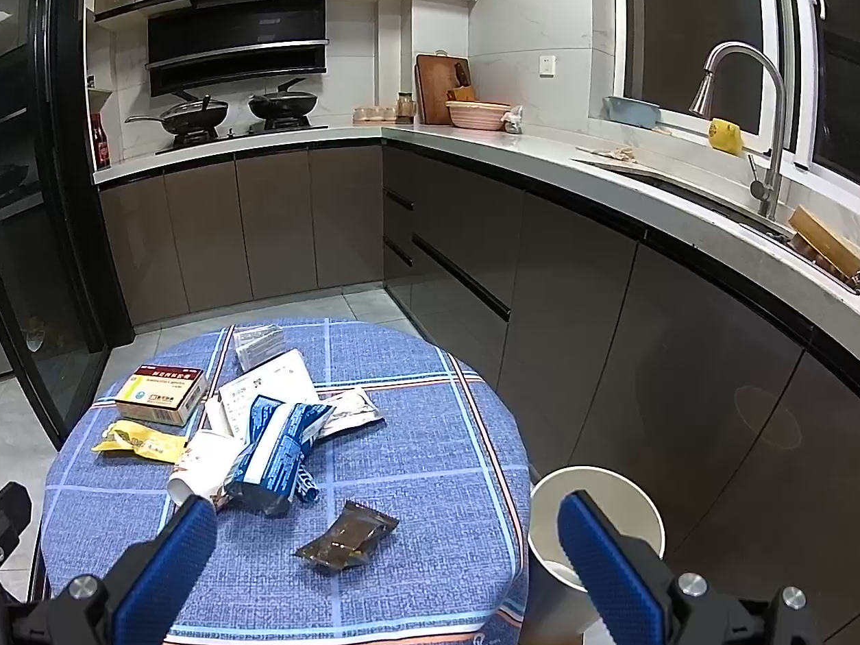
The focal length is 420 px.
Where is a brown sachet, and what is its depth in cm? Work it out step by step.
Pixel: (348, 534)
Opposite edges: (332, 523), (368, 560)
Size in pixels = √((368 - 332)² + (560 - 523)²) = 52 px
Real size ≈ 4.2 cm
Depth = focal length × real size / size in pixels = 420 × 4.2 / 52 = 33.9 cm
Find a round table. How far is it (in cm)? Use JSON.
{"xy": [279, 613], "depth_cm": 29.0}
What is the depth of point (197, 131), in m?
1.543
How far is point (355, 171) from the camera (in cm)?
167.7
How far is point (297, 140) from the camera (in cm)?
151.6
